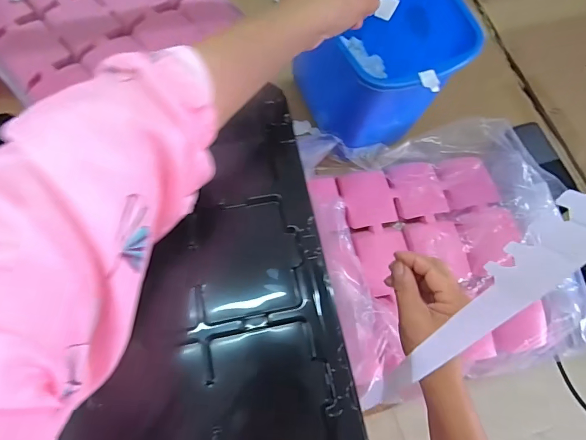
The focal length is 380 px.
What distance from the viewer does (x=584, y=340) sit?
0.464 m

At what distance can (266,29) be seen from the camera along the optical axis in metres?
0.250

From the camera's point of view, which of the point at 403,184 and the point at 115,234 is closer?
the point at 115,234

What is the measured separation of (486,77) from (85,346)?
0.825 m

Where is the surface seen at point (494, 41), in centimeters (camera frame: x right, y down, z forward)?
(39.7, -35.3, 74.2)

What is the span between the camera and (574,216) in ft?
0.539

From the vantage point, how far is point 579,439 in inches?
47.86

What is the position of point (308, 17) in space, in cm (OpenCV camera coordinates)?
(1.1, -14.2, 26.1)

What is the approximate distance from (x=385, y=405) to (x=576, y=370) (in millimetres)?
1190

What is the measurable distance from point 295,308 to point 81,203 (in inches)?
7.34

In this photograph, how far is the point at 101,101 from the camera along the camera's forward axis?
185mm

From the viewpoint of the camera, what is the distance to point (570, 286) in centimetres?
49.0

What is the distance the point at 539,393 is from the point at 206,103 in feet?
5.214

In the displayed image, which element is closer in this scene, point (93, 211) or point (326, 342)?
point (93, 211)

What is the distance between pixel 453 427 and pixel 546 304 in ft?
1.008

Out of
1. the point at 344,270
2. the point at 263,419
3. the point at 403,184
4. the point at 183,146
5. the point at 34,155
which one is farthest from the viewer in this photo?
the point at 403,184

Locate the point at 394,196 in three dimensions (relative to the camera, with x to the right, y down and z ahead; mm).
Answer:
(158, -38, 589)

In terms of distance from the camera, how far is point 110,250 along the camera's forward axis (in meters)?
0.182

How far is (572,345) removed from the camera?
47.8 centimetres

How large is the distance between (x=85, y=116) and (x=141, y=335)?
0.591ft

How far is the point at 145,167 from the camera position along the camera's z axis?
0.635 feet

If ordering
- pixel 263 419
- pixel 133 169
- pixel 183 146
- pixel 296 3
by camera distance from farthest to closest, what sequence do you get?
pixel 263 419 → pixel 296 3 → pixel 183 146 → pixel 133 169

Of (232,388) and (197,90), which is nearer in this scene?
(197,90)
